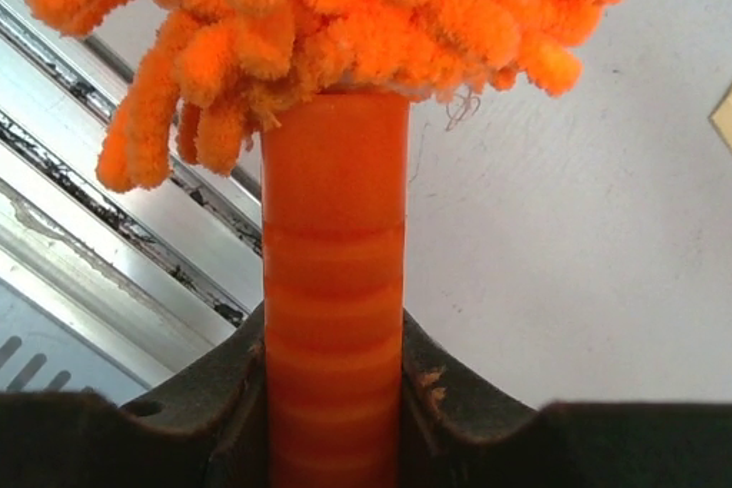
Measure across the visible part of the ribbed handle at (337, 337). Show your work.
Actual size: about 2.2 cm
Endpoints: (266, 337), (401, 337)
Size in the image = 401 - 266 = 135 px
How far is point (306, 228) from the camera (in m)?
0.09
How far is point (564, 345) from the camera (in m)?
0.31
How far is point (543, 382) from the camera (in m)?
0.30
